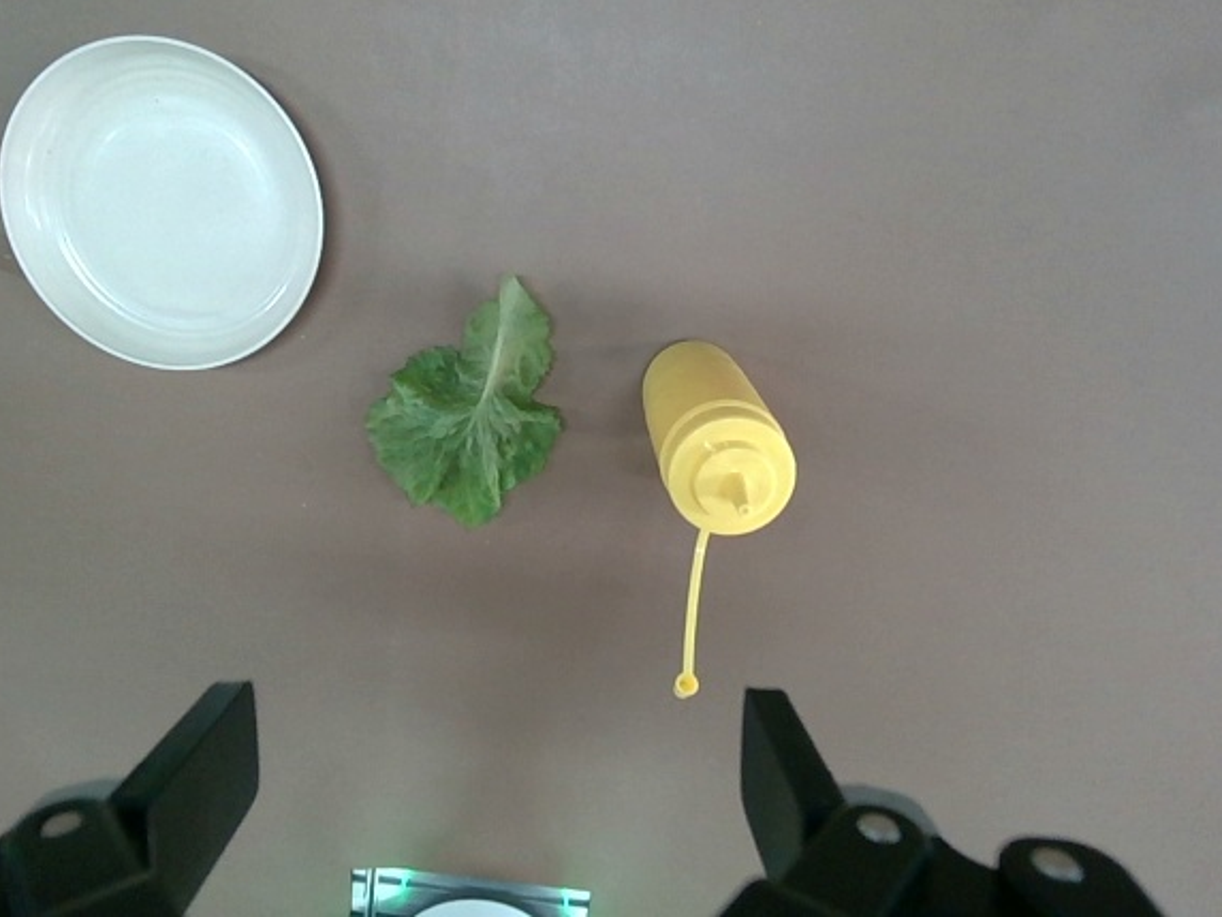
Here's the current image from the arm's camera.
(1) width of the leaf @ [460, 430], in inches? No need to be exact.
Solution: About 5 in, judging by the image.
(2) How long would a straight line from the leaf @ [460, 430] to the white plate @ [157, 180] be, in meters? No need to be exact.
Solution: My estimate is 0.25 m.
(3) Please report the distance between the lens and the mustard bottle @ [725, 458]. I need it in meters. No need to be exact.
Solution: Depth: 0.38 m.
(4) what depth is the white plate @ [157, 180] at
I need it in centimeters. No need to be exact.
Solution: 51 cm.
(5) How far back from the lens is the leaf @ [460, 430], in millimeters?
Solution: Close to 546 mm.
